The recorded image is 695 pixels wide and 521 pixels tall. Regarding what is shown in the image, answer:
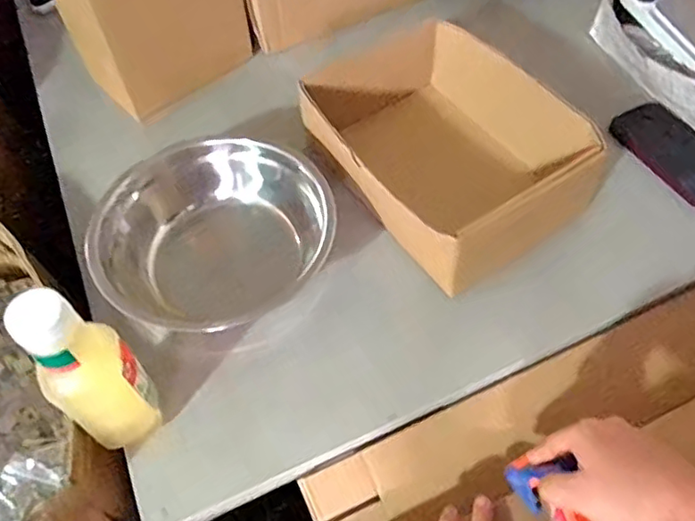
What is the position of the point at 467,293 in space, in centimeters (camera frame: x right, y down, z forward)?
(14.2, 3.9, 70.1)

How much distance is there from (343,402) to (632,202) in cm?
40.7

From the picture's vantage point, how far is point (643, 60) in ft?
2.409

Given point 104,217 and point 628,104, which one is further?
point 628,104

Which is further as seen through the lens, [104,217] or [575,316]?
[575,316]

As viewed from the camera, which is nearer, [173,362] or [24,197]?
[173,362]

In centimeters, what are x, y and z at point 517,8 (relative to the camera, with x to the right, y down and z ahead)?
(25.2, -37.2, 87.1)

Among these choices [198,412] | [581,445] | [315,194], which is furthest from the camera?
[315,194]

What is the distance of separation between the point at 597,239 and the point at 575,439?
0.997 ft

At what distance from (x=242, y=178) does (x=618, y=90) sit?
0.570 meters

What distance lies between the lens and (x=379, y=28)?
0.944 meters

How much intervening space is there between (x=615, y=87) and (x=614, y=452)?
2.086 feet

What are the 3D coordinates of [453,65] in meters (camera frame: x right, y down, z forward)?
(0.138, -0.253, 0.766)

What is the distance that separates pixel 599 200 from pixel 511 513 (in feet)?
1.190

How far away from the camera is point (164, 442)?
1.787 feet

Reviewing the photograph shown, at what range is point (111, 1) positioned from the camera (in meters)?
0.687

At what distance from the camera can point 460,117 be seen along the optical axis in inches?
30.17

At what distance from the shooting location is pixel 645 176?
693mm

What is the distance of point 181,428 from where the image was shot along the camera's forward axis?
0.554 m

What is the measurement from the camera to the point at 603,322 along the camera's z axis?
65.1cm

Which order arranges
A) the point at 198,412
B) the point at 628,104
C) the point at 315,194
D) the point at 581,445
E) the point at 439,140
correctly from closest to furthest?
the point at 581,445, the point at 198,412, the point at 315,194, the point at 439,140, the point at 628,104

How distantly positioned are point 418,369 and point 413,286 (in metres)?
0.100

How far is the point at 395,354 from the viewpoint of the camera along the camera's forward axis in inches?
27.74
